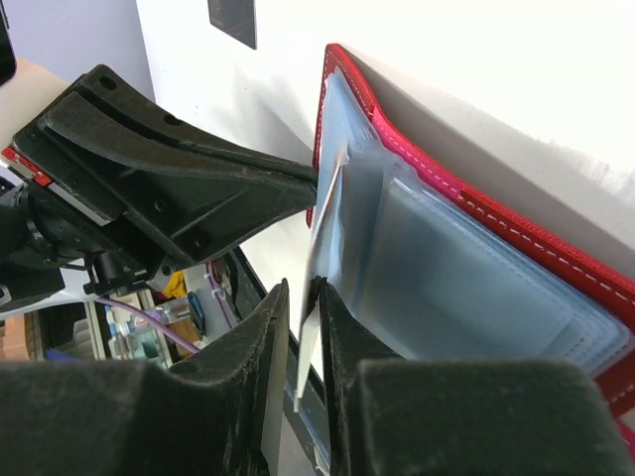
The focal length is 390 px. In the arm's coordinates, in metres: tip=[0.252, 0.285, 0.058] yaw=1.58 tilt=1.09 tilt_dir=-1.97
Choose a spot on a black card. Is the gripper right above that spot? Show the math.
Black card: pixel (230, 15)
Going straight down, the gripper lands at: (395, 260)
Error right in the image: about -0.168 m
Error up in the image: about 0.097 m
Image right, in the arm's axes = (cos(yaw), sin(yaw)) = (cos(1.58), sin(1.58)) = (-0.009, 1.000)
Image up, in the arm's axes = (-sin(yaw), cos(yaw)) = (-1.000, -0.009)
Move = error right * image right + error up * image up = -0.168 * (-0.009, 1.000) + 0.097 * (-1.000, -0.009) = (-0.095, -0.169) m
Goal = tip + move = (0.252, 0.285) + (-0.095, -0.169) = (0.157, 0.116) m
Distance to move = sqrt((-0.095)^2 + (-0.169)^2) = 0.194 m
Lined up (within 0.02 m)? 0.194 >= 0.02, so no
